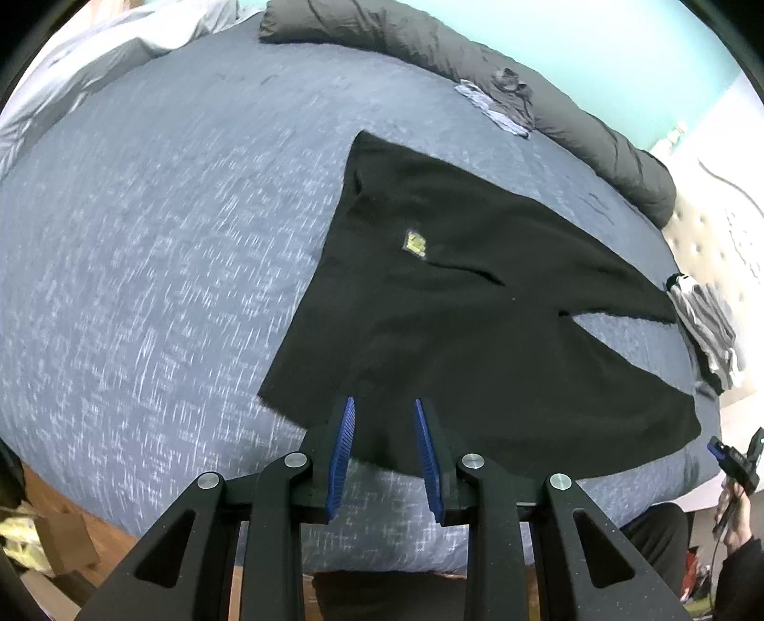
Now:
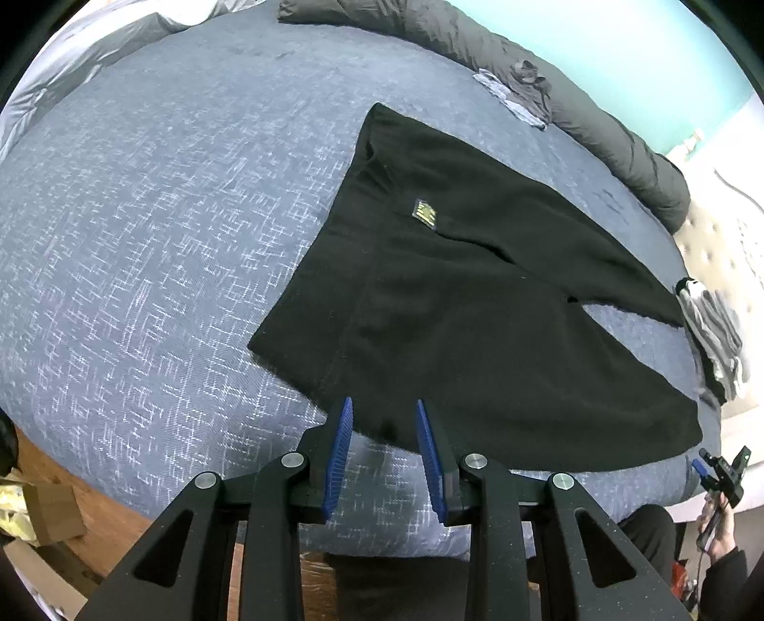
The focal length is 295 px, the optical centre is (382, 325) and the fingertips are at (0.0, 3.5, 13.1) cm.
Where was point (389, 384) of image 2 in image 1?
[392, 419]
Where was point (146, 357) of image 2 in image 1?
[160, 405]
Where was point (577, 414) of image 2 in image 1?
[573, 427]
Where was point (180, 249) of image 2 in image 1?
[182, 297]
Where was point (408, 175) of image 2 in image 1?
[397, 206]
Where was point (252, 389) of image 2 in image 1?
[264, 431]
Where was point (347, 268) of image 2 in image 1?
[344, 311]
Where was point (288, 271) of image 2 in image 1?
[288, 315]
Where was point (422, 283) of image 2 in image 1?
[418, 318]
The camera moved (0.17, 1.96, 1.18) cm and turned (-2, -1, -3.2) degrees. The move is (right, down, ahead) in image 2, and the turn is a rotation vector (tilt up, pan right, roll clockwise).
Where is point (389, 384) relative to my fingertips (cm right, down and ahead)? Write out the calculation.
Match in image 1: (392, 419)
Lens distortion: too large to triangulate
Depth by eye ~ 19.1 cm
Right of the camera = (x - centre x) * depth / focal length = (389 - 382) * 19.1 / 295 = 0.5 cm
Down from the camera = (y - centre y) * depth / focal length = (384 - 325) * 19.1 / 295 = 3.8 cm
From the fingertips = (right, down, depth) - fingertips = (0.5, 3.8, 19.1) - (0.0, 3.5, 13.1) = (0.5, 0.3, 6.0) cm
Would the fingertips close on that exact spot? no
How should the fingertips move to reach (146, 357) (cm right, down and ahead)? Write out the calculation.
Match in image 1: (160, 405)
Lens distortion: too large to triangulate
Depth by eye ~ 14.1 cm
Right of the camera ~ -14.8 cm
Down from the camera ~ 2.0 cm
From the fingertips = (right, down, depth) - fingertips = (-14.8, 2.0, 14.1) - (0.0, 3.5, 13.1) = (-14.8, -1.5, 1.0) cm
Would the fingertips close on that exact spot? no
